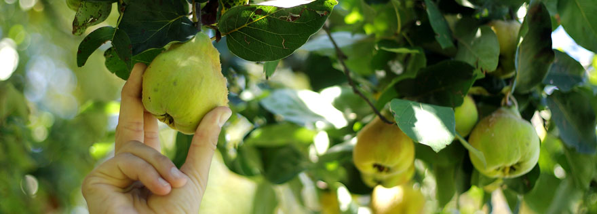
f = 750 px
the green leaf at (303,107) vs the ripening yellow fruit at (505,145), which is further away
That would be the green leaf.
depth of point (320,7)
I'd say 20.3 in.
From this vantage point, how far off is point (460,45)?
Looks like 27.8 in.
